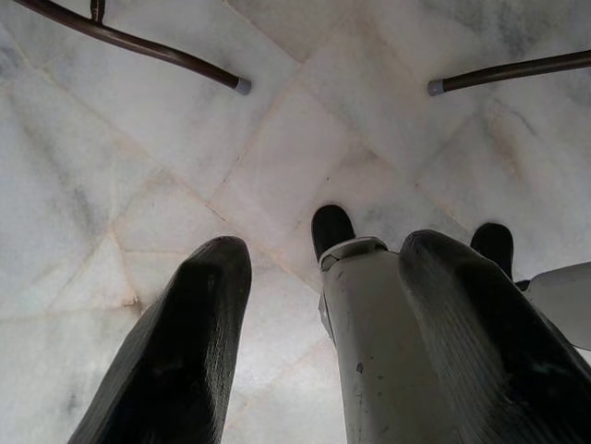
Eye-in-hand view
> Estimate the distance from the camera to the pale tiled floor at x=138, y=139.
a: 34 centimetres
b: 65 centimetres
b
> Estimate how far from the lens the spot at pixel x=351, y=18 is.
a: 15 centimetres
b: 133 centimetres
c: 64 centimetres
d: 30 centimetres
c
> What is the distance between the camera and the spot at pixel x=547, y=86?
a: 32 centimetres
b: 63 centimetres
b
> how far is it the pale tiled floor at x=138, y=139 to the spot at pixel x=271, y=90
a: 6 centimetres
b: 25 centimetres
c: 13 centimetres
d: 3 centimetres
b
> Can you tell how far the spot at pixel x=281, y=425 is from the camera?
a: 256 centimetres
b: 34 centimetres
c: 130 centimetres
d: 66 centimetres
d
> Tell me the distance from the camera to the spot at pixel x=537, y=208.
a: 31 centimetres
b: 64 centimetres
b
